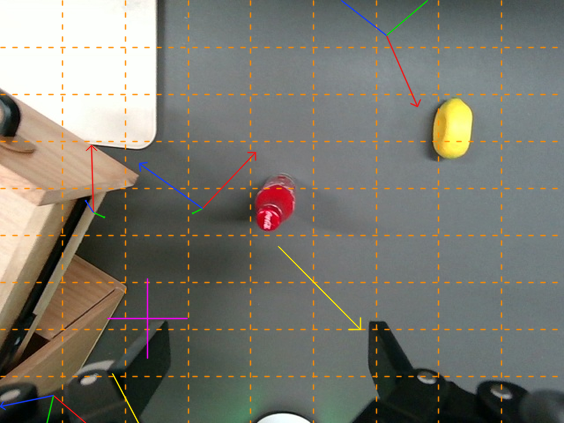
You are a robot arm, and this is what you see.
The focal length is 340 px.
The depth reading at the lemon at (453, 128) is 0.476 m.
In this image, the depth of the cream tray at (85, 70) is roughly 0.534 m.
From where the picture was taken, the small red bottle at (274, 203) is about 0.413 m away.
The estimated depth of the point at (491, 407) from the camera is 0.088 m.
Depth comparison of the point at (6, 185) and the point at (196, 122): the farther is the point at (196, 122).
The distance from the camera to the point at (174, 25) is 0.511 m.
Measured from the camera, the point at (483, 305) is 0.596 m away.
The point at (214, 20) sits 0.506 m from the camera.
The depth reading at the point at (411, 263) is 0.584 m.
